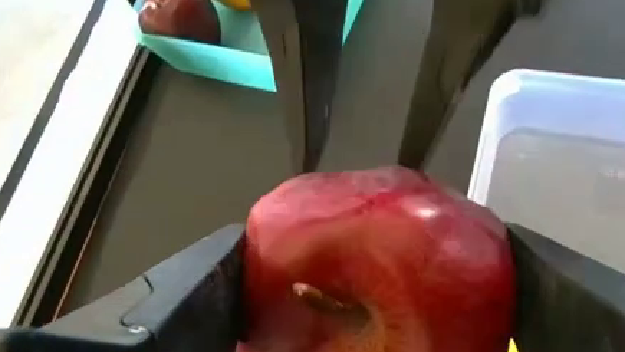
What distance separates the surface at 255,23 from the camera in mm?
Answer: 455
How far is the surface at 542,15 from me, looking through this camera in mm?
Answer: 365
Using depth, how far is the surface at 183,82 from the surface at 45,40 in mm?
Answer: 1918
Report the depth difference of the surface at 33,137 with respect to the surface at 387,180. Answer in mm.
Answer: 1700
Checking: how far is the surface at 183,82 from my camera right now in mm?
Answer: 457
